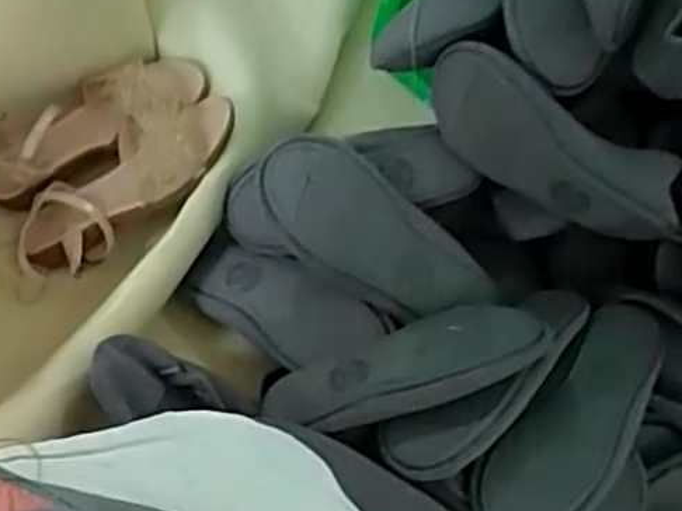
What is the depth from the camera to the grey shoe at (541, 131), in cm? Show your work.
Opposite edges: (432, 77), (678, 224)
Physical size across the line of sight: about 24.3 cm
Size in the image = sqrt((678 - 432)^2 + (224 - 77)^2) = 287 px
Focal length: about 920 px
Distance = focal length * physical size / size in the image = 920 * 24.3 / 287 = 77.9 cm
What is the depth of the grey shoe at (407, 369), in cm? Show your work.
Opposite edges: (278, 421), (538, 318)
Physical size across the line of sight: about 23.0 cm
Size in the image = sqrt((538 - 278)^2 + (421 - 318)^2) = 280 px
Distance = focal length * physical size / size in the image = 920 * 23.0 / 280 = 75.6 cm
